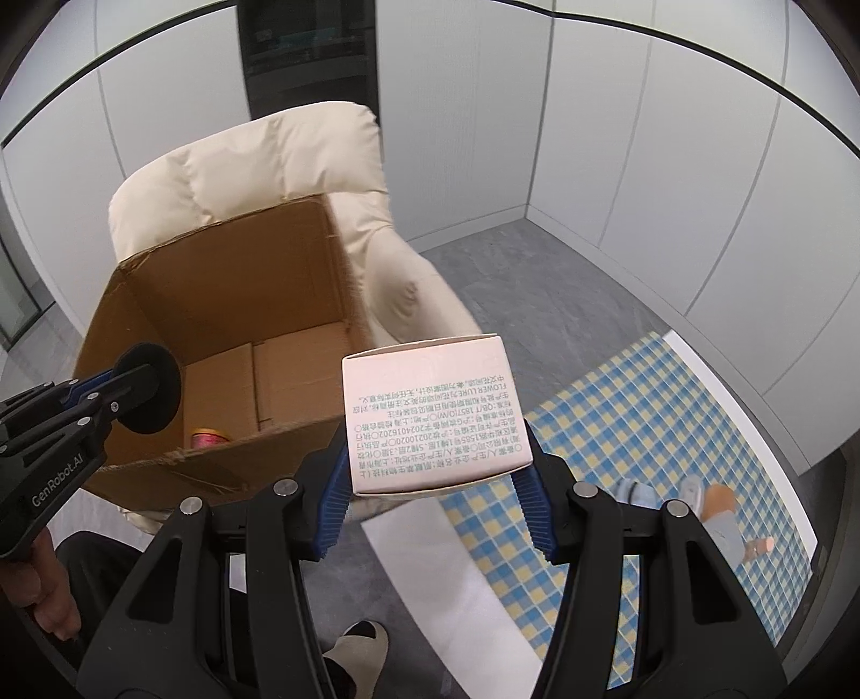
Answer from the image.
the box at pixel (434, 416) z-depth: 9.2 cm
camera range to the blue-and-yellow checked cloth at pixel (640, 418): 35.6 cm
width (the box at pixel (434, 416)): 5.0 cm
